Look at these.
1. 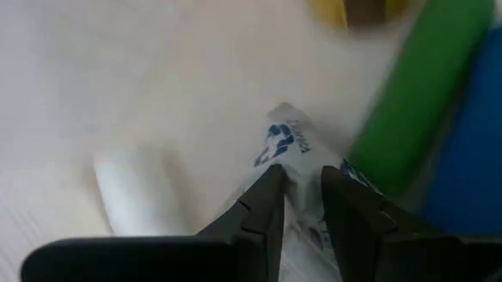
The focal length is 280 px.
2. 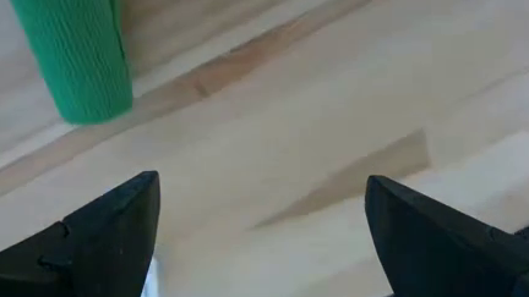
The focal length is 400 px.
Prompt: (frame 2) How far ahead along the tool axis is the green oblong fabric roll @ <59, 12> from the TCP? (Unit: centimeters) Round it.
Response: Approx. 4 centimetres

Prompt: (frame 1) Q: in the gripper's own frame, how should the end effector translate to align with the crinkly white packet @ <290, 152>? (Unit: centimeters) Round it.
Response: 1 centimetre left, 1 centimetre up

